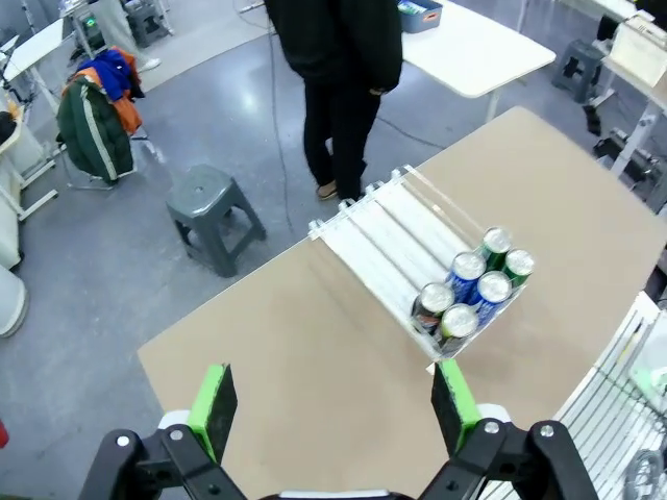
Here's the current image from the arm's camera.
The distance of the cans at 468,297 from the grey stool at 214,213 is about 3.8 ft.
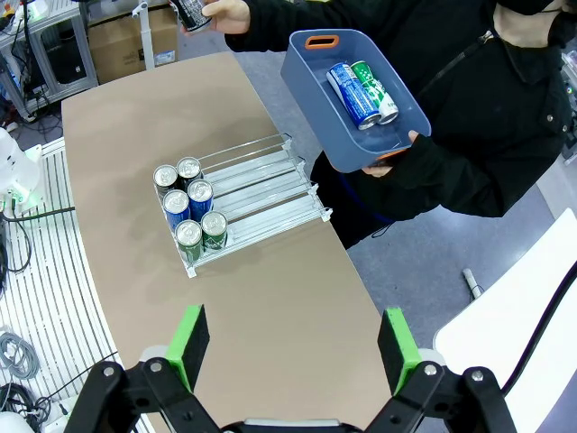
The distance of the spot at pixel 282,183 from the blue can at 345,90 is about 1.1 ft.
